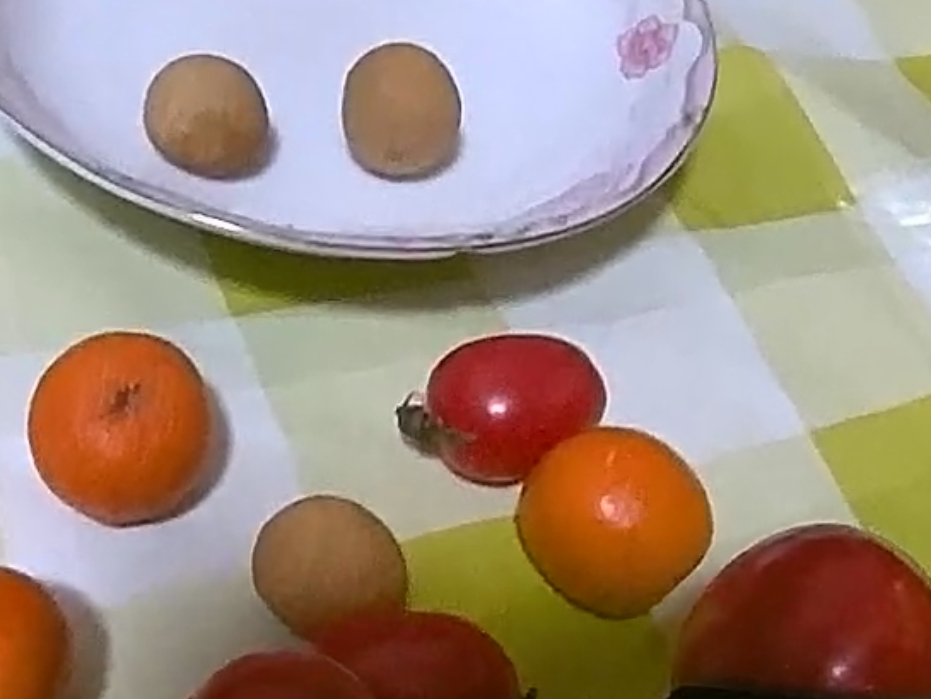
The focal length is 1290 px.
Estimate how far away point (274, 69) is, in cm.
29.6
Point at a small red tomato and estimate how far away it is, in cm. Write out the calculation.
Location: (497, 402)
Endpoints: (432, 455), (575, 347)
Apparent size = √((575 - 432)² + (455 - 347)²) = 179 px
True size ≈ 3.4 cm
Depth = focal length · true size / apparent size = 1290 · 3.4 / 179 = 24.5 cm
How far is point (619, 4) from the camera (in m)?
0.306
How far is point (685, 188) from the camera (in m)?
0.303
